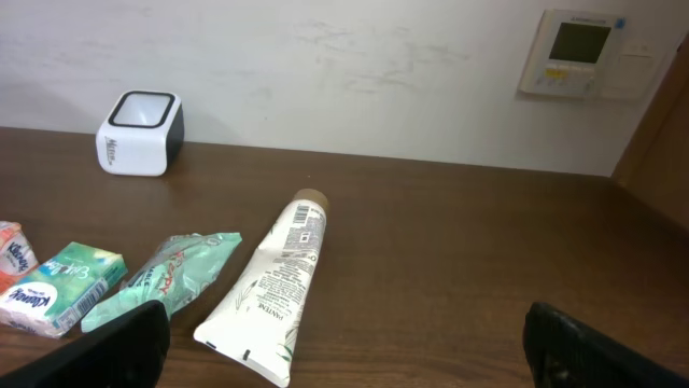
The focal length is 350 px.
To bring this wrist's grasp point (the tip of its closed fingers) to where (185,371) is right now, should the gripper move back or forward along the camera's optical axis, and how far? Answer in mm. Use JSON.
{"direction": "forward", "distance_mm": 156}

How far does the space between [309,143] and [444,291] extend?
38.0 centimetres

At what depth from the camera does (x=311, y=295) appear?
0.329 m

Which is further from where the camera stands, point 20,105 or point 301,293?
point 20,105

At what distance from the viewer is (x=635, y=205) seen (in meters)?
0.591

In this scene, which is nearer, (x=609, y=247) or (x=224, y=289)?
(x=224, y=289)

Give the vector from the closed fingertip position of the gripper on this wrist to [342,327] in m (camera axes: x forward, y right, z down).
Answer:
(0.206, 0.001, 0.081)

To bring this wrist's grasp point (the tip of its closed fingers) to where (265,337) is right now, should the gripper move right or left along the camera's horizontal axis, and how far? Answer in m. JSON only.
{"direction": "left", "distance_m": 0.054}

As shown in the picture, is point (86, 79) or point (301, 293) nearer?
point (301, 293)

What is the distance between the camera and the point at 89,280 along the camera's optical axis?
28.2cm

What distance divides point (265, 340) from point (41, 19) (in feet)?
1.984

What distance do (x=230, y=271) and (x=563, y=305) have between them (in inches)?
13.31

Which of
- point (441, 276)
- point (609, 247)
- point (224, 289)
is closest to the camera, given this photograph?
point (224, 289)

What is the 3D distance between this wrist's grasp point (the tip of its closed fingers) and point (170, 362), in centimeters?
22.3

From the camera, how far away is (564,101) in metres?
0.631

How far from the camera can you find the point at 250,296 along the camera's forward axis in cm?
26.8

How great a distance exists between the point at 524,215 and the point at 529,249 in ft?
0.314

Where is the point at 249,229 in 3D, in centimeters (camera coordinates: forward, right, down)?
(41.0, -10.8, 4.3)

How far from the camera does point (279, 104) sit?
0.601m

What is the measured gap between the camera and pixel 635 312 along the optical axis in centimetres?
35.7

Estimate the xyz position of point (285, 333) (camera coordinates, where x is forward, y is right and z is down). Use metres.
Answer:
(0.257, -0.041, 0.104)

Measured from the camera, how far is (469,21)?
0.555 meters

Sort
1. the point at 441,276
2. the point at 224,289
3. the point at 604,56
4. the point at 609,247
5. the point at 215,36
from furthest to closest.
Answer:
the point at 604,56
the point at 215,36
the point at 609,247
the point at 441,276
the point at 224,289

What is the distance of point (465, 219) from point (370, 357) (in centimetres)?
27.2

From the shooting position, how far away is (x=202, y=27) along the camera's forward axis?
537 millimetres

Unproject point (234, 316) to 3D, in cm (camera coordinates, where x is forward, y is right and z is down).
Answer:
(25.4, -7.8, 9.0)

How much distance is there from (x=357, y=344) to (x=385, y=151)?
1.397ft
